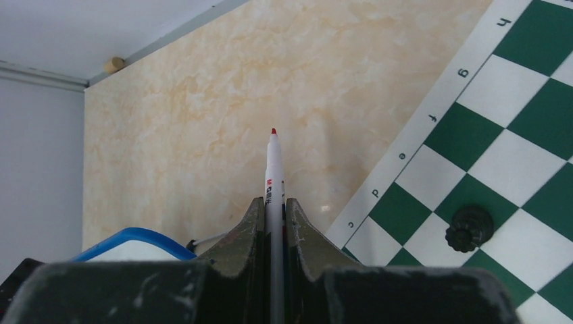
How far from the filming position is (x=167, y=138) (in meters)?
0.46

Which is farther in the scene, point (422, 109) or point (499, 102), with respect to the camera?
point (422, 109)

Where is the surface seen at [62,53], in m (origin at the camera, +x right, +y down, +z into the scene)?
(-0.450, -0.222, 0.580)

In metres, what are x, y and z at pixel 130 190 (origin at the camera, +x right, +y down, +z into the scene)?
(-0.291, 0.049, 0.542)

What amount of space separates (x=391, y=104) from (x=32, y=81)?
81.1 centimetres

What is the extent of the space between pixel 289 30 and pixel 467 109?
7.67 inches

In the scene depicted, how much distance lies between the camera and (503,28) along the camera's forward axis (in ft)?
0.64

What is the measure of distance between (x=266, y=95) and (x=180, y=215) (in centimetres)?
23.0

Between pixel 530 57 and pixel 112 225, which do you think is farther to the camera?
pixel 112 225

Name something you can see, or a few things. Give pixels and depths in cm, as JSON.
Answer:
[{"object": "red-tipped marker pen", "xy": [273, 169], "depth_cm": 15.2}]

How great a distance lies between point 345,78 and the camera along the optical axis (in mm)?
268

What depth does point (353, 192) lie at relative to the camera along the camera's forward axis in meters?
0.26

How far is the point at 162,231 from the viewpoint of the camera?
46.8 cm

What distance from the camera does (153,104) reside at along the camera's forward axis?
496mm

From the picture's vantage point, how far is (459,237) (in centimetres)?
16.1

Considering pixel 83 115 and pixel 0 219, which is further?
pixel 83 115

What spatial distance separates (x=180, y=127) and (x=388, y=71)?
315 millimetres

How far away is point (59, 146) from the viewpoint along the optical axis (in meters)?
0.71
